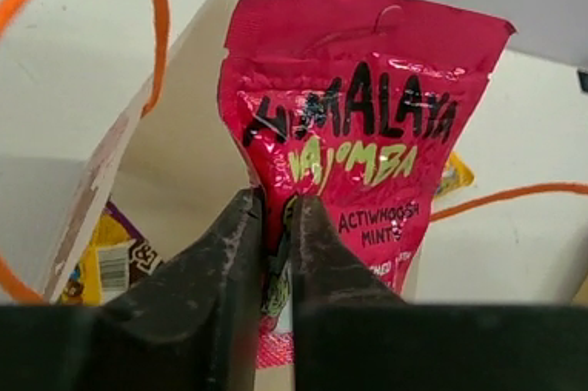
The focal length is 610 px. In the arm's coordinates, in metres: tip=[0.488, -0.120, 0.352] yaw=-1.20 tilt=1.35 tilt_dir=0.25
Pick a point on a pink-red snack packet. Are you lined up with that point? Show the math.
Pink-red snack packet: at (350, 88)
Where the gripper would land if it went straight down: (280, 207)
Gap right in the image: about 0.008 m
Gap up in the image: about 0.027 m
Image right, in the arm's axes = (cos(yaw), sin(yaw)) = (cos(-1.20), sin(-1.20)) = (0.362, -0.932)
Image up, in the arm's axes = (-sin(yaw), cos(yaw)) = (0.932, 0.362)
Move = gap right * image right + gap up * image up = 0.008 * (0.362, -0.932) + 0.027 * (0.932, 0.362) = (0.028, 0.002) m
New position = tip + move = (0.488, -0.120) + (0.028, 0.002) = (0.516, -0.118) m
Length of the move = sqrt(0.028^2 + 0.002^2) = 0.028 m
Lined up (within 0.02 m)? 0.028 >= 0.02, so no
